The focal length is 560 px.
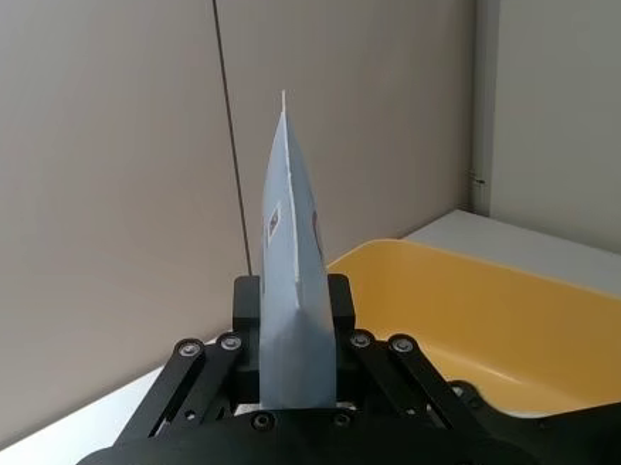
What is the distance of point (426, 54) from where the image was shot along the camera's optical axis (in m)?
0.828

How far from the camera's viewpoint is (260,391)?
5.67 inches

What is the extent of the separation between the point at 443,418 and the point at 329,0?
610 mm

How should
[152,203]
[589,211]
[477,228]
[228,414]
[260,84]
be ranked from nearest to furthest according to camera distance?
1. [228,414]
2. [152,203]
3. [260,84]
4. [589,211]
5. [477,228]

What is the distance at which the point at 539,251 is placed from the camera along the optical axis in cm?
88.1

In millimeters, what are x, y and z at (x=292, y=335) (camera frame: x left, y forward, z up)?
(4, 135, -25)

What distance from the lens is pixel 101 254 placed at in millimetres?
534

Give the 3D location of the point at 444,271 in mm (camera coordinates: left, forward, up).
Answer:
(-127, 543, -37)

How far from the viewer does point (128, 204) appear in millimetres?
544

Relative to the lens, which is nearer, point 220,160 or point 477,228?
point 220,160

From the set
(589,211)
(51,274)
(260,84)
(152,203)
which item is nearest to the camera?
(51,274)

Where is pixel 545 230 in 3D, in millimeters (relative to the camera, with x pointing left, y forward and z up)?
(-380, 933, 4)

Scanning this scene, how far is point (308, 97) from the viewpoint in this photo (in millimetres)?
678

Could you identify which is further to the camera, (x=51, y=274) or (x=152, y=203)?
(x=152, y=203)

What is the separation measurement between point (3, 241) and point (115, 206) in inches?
4.31

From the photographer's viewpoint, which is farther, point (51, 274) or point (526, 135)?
point (526, 135)

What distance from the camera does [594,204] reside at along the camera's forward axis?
0.858 m

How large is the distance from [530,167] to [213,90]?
0.558 metres

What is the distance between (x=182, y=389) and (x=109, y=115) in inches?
16.48

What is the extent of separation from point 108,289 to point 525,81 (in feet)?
2.231

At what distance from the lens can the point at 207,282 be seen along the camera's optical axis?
2.153 feet

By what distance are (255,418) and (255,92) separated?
541 mm

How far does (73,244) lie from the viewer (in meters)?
0.508
